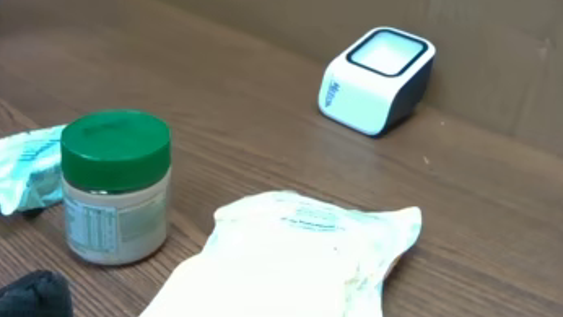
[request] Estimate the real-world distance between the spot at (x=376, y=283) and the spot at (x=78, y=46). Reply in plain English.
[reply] Approximately 53.3 centimeters.
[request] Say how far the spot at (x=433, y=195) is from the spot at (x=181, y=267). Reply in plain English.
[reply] It's about 24.5 centimeters.
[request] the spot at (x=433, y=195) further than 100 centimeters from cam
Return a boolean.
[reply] False
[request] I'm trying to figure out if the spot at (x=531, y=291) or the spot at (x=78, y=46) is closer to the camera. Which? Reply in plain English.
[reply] It's the spot at (x=531, y=291).
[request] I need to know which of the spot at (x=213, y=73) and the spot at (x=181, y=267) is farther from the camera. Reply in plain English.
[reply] That's the spot at (x=213, y=73).
